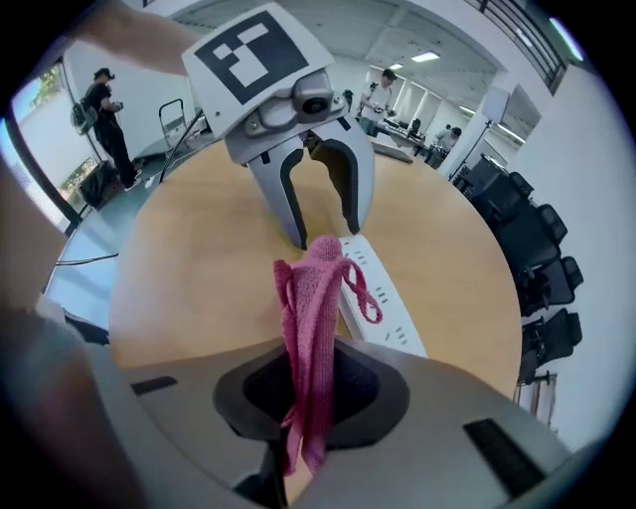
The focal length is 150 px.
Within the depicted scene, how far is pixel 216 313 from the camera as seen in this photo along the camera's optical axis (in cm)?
12.2

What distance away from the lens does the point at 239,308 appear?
5.04 inches

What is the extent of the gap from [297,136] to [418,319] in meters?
0.229

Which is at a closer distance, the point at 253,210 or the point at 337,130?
the point at 337,130

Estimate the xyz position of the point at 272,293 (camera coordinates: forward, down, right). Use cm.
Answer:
(14.0, 3.2, -4.0)

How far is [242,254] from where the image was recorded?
15.4cm

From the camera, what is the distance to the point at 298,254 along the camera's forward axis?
16.4 cm

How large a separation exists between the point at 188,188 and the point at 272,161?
0.657 feet

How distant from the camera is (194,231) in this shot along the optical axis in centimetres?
15.9

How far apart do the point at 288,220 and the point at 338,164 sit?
0.079 metres

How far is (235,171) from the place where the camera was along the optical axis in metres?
0.227

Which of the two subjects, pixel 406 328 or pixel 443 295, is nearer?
pixel 406 328

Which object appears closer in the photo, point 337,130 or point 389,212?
point 337,130

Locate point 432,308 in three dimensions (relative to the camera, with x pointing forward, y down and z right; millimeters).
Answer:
(164, 64, 157)

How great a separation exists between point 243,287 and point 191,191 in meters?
0.199

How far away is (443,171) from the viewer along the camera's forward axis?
1784 millimetres

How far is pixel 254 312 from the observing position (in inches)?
5.07

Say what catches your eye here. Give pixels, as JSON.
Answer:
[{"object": "pink cloth", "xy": [310, 309]}]
